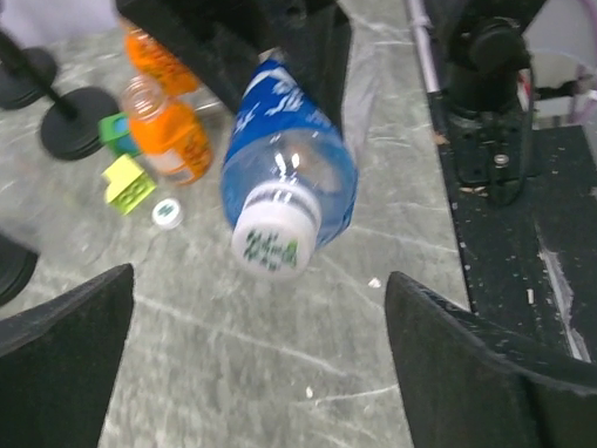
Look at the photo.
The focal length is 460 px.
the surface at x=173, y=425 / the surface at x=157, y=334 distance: 8.1 cm
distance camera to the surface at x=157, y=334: 41.7 cm
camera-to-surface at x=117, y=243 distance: 47.4 cm
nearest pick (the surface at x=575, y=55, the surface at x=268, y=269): The surface at x=268, y=269
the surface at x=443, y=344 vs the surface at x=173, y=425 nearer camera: The surface at x=443, y=344
